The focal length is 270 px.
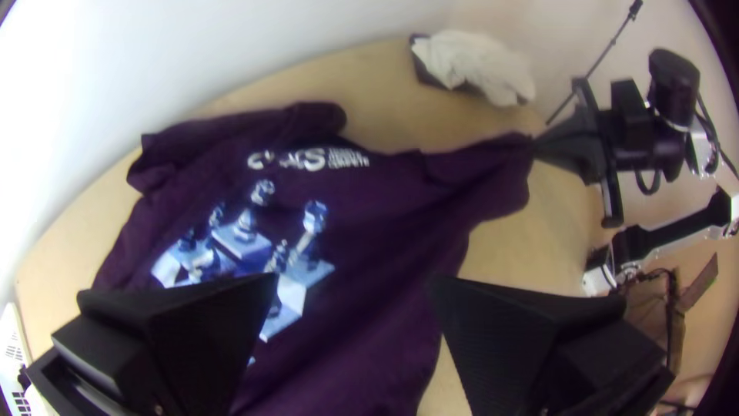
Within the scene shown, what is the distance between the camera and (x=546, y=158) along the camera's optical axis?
0.207 metres

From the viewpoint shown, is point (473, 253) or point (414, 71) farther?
point (414, 71)

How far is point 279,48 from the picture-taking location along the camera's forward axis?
1.560 feet

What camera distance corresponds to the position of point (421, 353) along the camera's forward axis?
0.840ft

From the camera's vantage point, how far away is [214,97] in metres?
0.462

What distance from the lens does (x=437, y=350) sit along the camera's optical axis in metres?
0.261

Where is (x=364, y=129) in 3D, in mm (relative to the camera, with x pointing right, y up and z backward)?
(21, 128, -394)

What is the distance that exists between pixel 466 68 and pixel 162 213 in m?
0.568

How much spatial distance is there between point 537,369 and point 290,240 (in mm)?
277

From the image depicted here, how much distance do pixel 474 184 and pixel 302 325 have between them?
230 mm

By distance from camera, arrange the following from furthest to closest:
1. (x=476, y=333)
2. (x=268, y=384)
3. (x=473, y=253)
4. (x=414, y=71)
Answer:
(x=414, y=71) → (x=473, y=253) → (x=268, y=384) → (x=476, y=333)

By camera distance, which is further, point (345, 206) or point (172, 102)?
point (172, 102)

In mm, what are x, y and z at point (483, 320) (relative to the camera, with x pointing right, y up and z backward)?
(39, -32, -67)

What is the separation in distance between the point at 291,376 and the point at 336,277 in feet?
0.390

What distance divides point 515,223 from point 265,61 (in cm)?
57.2

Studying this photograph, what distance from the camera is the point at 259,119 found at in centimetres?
34.7

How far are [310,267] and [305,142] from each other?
0.145 metres

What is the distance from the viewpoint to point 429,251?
11.55 inches

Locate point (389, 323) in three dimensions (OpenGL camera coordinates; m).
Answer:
(0.042, -0.120, -0.269)

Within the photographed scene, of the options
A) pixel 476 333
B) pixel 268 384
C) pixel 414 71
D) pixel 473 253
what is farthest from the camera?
pixel 414 71

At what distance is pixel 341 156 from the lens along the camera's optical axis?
0.896ft

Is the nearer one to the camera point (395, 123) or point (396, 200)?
point (396, 200)

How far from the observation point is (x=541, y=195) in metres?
0.403
